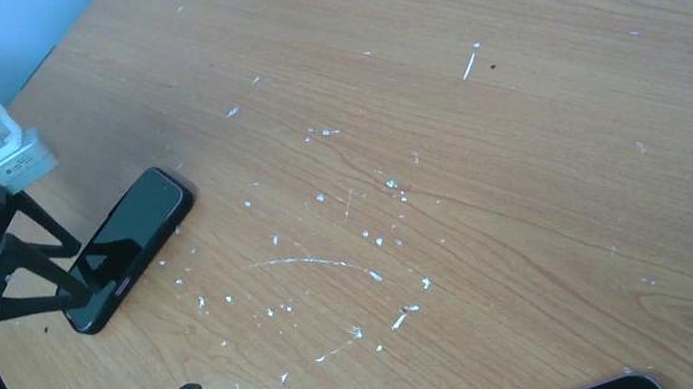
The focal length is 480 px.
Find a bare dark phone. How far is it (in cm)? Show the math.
Pixel: (142, 221)
Opposite edges: (69, 320), (174, 178)
Size in the image = √((174 − 69)² + (320 − 178)²) = 177 px
Physical size ≈ 15.2 cm
Depth = focal length × physical size / size in the image = 480 × 15.2 / 177 = 41.2 cm
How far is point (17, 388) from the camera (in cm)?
42.1
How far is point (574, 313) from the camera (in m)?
0.253
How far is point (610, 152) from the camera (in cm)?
27.9
